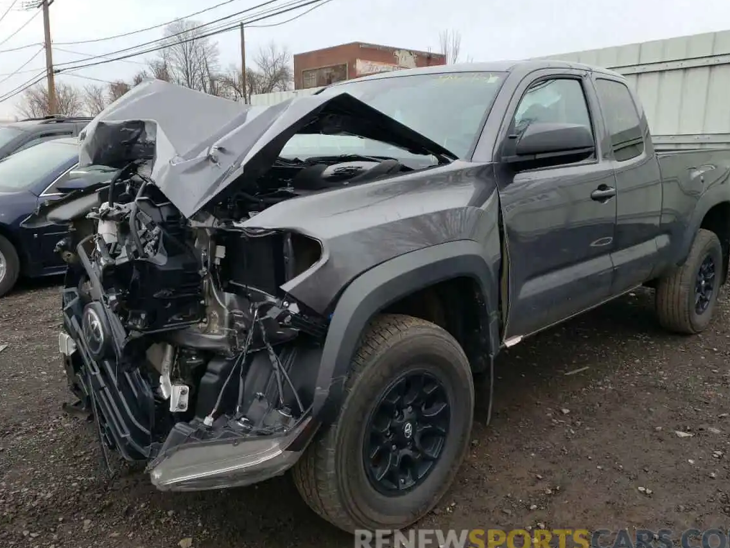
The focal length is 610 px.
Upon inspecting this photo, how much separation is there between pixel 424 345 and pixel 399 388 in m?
0.20

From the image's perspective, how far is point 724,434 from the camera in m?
3.42

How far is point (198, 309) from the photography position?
235 centimetres

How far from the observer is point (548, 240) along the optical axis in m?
3.15

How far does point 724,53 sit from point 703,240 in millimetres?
4463

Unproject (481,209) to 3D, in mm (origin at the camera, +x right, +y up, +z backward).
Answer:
(527, 294, -2745)

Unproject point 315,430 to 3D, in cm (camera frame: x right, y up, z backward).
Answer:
(-17, -55, -214)

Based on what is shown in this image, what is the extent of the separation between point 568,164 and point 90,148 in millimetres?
2519

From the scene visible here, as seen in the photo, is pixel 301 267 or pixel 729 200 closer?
pixel 301 267

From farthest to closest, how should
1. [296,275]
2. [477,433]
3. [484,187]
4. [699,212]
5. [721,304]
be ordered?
[721,304], [699,212], [477,433], [484,187], [296,275]

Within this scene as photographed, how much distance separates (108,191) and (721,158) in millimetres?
4541

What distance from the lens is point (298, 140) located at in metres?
3.28

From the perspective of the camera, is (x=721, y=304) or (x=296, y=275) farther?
(x=721, y=304)

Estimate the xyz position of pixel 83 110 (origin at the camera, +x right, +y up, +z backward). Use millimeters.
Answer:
(-23500, 13604, -50449)

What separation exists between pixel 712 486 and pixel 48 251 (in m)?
6.19

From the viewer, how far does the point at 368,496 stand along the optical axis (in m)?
2.37

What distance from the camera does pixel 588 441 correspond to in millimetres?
3378

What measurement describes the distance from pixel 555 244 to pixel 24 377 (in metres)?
3.65

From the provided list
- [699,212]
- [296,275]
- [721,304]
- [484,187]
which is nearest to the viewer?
[296,275]

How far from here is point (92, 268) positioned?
271cm

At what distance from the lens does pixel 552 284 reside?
325cm

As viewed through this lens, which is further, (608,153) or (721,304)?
(721,304)

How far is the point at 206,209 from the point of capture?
224 cm
